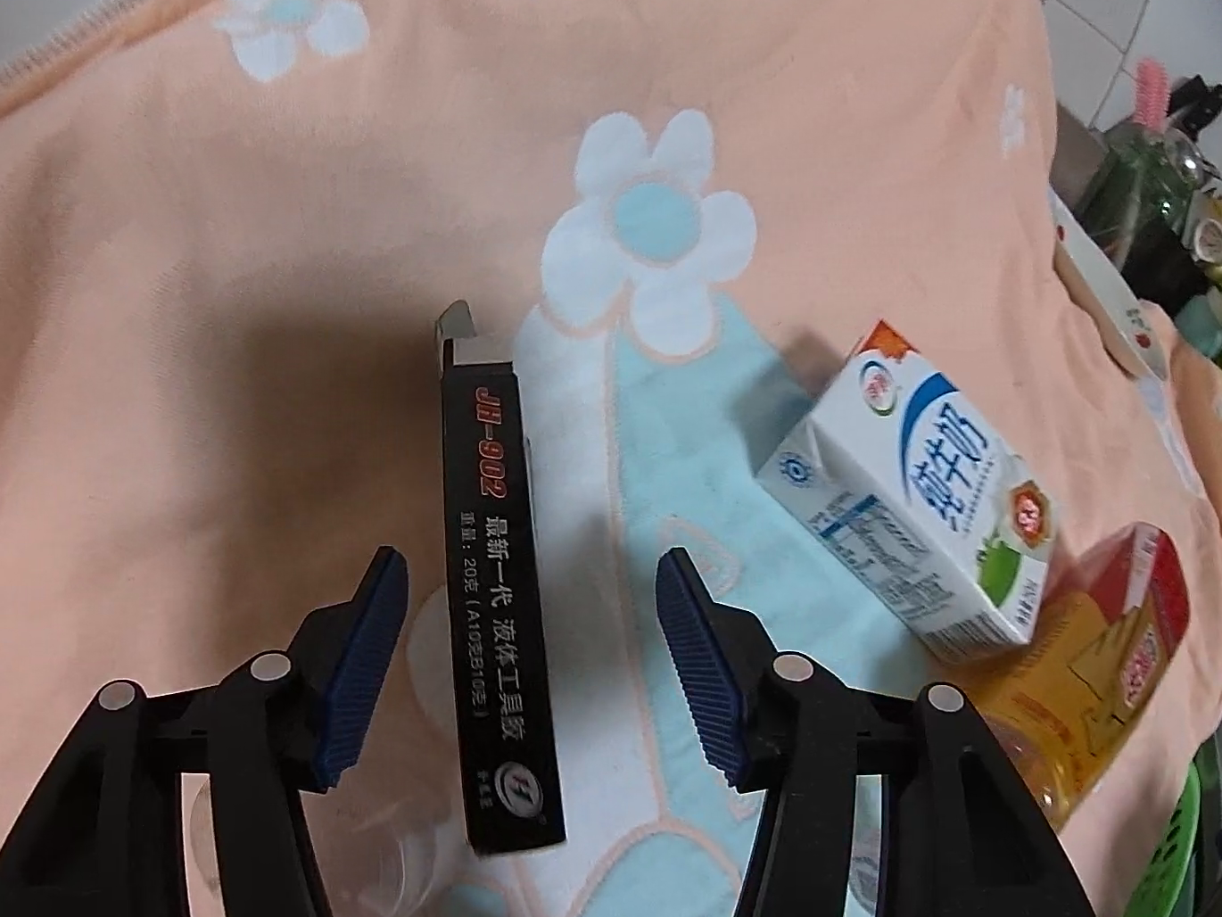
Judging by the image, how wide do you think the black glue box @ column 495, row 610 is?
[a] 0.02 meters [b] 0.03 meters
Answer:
[a]
